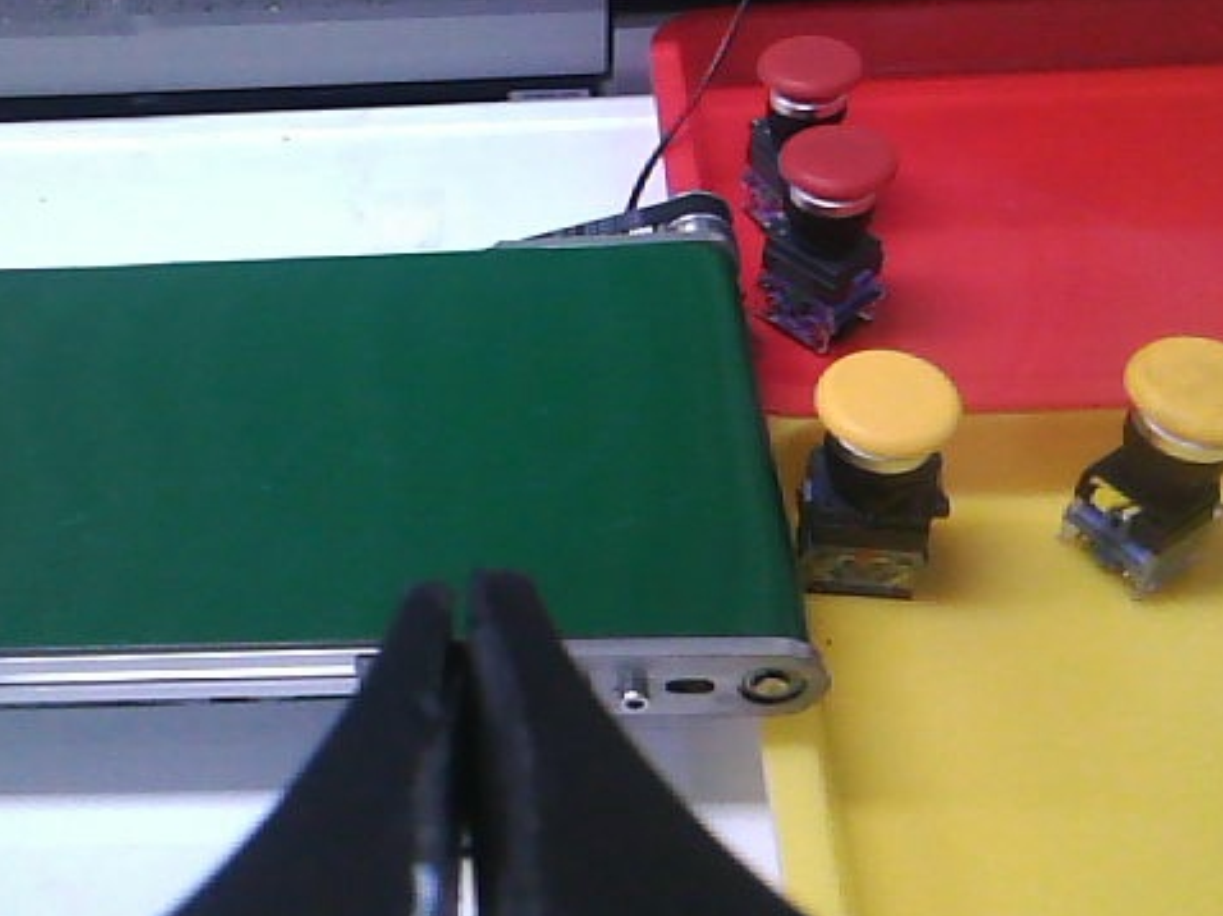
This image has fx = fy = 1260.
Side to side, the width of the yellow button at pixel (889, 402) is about 36 mm.
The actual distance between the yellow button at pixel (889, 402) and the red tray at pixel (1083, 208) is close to 221 mm.
